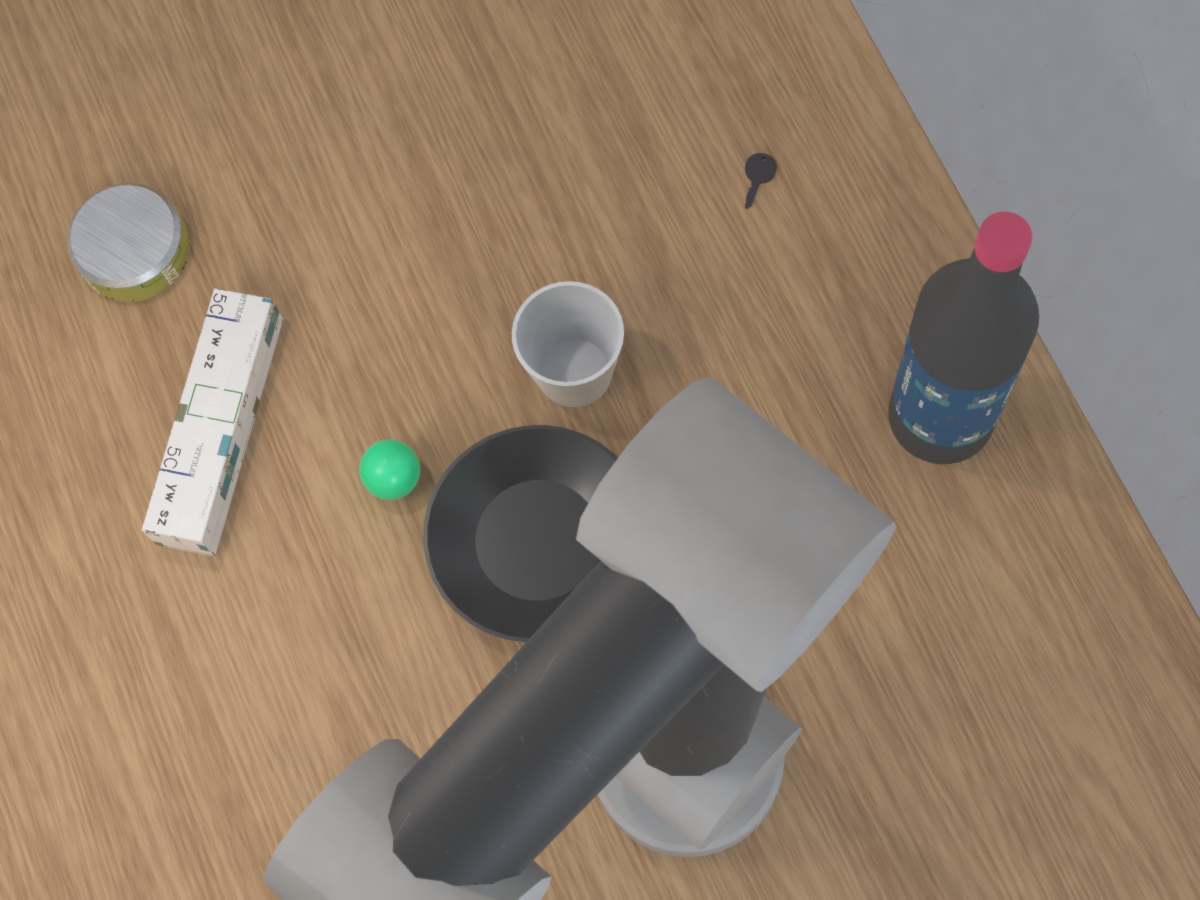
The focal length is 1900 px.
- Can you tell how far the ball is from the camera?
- 4.3ft
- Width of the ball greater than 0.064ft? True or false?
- true
